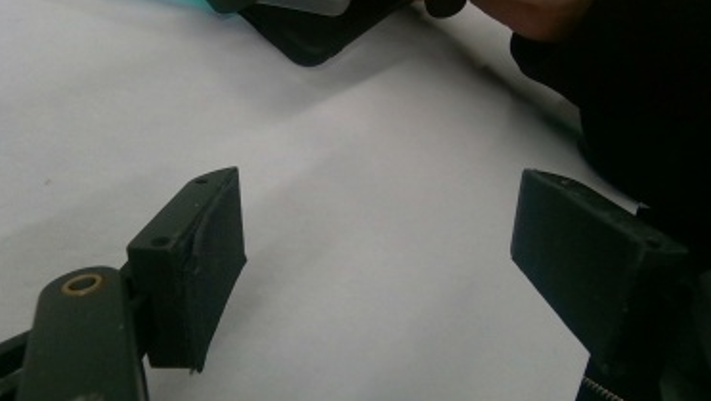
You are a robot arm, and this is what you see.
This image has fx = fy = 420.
1. Distance from camera to pixel [430, 52] minus distance to pixel [667, 295]: what is it? Measure in cm.
17.3 cm
2. Which is nearest the camera out of pixel [694, 65] and pixel [610, 369]?
pixel [610, 369]
3. How far does pixel [396, 98] lie from the point of view of this shot? Measure in cm.
21.1 cm
4. Pixel [614, 136] is how far from the camera? Measure in cm.
24.9 cm
